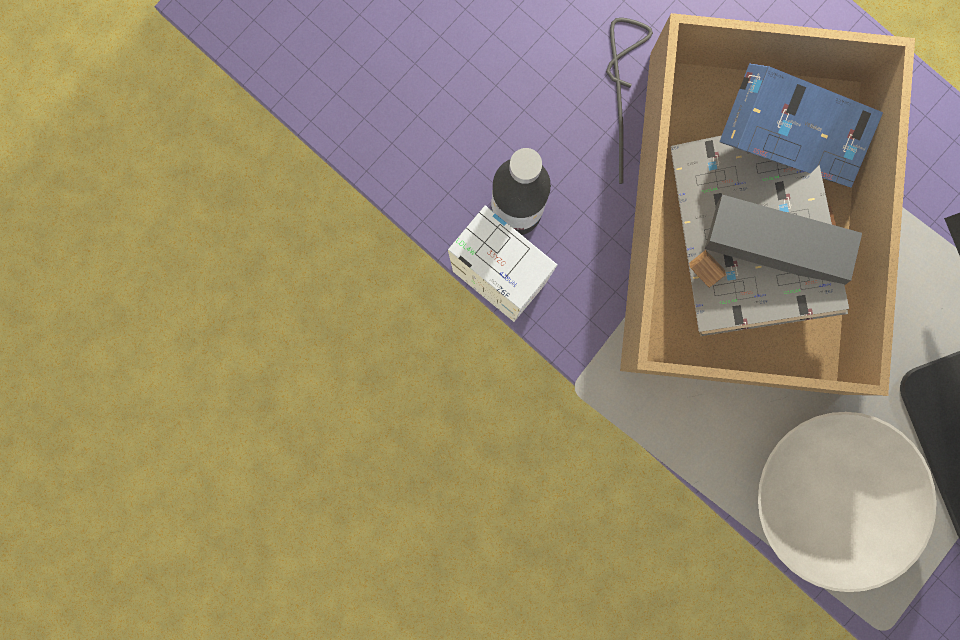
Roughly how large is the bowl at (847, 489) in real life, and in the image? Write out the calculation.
Physical size ≈ 19.5 cm
Opposite edges: (847, 412), (847, 591)
Size in pixels = 591 − 412 = 179 px
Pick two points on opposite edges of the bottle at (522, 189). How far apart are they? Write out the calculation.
Physical size ≈ 5.8 cm
Opposite edges: (493, 179), (547, 199)
Size in pixels = √((547 − 493)² + (199 − 179)²) = 58 px
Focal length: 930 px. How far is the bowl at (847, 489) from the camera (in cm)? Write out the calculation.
Distance = focal length × physical size / size in pixels = 930 × 19.5 / 179 = 101.3 cm
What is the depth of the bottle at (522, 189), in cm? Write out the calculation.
Distance = focal length × physical size / size in pixels = 930 × 5.8 / 58 = 93.0 cm
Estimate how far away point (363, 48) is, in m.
1.111
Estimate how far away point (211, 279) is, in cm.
190.4
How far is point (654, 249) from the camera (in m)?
0.971
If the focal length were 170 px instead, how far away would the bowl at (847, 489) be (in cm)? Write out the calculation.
Distance = focal length × physical size / size in pixels = 170 × 19.5 / 179 = 18.5 cm
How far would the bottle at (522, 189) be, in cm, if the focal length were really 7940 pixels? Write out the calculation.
Distance = focal length × physical size / size in pixels = 7940 × 5.8 / 58 = 794.0 cm
